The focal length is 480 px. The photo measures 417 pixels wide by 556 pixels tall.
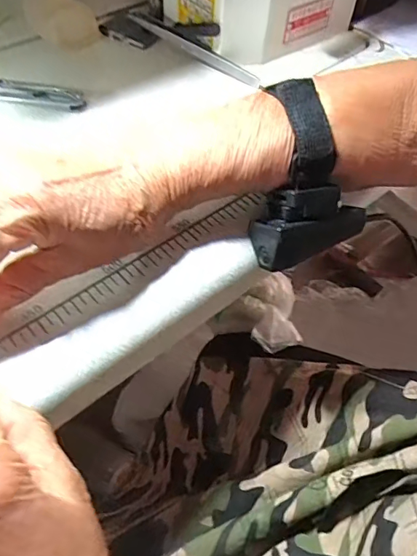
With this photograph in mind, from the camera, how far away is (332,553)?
33.7cm

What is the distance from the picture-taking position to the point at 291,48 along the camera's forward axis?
40.8 cm

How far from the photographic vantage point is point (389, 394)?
408 mm

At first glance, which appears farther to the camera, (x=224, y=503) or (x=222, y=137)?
(x=224, y=503)

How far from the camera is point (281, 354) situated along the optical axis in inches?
19.32

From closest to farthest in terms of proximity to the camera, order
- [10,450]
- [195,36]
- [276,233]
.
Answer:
[10,450] → [276,233] → [195,36]

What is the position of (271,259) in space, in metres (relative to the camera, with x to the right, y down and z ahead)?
(0.037, -0.011, 0.283)

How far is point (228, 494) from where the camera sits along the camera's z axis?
1.318 ft

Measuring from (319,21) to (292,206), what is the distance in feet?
0.73

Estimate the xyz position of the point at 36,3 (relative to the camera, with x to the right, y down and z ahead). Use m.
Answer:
(-0.142, -0.226, 0.408)

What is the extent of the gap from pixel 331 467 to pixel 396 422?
64 mm

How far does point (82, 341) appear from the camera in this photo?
0.25m

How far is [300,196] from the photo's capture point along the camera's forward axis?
27.2cm

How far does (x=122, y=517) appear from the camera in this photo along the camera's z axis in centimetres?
51.7

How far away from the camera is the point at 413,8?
0.46m

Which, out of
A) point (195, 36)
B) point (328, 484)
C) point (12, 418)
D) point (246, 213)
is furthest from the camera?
point (195, 36)

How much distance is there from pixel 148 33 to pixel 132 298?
256 mm

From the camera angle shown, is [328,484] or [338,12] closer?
[328,484]

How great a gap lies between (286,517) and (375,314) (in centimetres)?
53.1

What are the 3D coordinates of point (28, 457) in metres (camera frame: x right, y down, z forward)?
(-0.074, 0.074, 0.195)

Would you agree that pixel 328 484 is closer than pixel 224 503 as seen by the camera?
Yes

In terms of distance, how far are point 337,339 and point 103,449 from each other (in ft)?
1.42

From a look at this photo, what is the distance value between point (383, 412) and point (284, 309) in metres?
0.16
